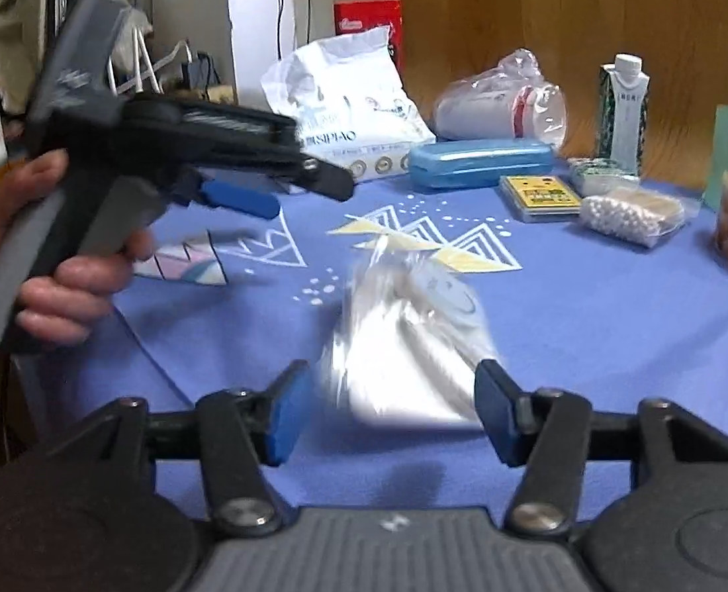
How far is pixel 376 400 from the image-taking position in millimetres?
149

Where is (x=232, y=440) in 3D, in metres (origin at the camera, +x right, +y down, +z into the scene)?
(-0.022, 0.024, 0.078)

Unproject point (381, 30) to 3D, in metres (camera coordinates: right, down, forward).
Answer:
(0.015, -0.261, 0.437)

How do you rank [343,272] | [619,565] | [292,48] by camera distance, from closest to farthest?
[619,565]
[343,272]
[292,48]

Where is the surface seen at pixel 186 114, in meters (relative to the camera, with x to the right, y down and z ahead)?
(-0.077, -0.076, 0.192)

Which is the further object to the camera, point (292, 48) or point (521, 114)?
point (292, 48)

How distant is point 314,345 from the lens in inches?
9.52

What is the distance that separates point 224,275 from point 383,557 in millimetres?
277

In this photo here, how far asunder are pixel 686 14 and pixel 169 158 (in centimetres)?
53.3

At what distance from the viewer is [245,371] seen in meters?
0.228

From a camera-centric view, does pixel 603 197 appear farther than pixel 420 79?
No

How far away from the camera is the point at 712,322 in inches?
8.45

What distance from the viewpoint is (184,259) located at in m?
0.330

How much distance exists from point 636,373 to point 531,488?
16.4 cm

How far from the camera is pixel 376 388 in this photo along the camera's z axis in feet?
0.492

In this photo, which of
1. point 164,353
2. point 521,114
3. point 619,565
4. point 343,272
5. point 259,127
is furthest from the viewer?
point 521,114

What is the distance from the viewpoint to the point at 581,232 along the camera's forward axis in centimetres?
32.7

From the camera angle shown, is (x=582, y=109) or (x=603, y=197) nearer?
(x=603, y=197)

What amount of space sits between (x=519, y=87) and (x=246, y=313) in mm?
418

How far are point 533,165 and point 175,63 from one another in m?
0.719

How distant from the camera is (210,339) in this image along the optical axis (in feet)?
0.822

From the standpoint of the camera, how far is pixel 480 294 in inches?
10.57

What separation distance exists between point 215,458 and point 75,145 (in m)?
0.183
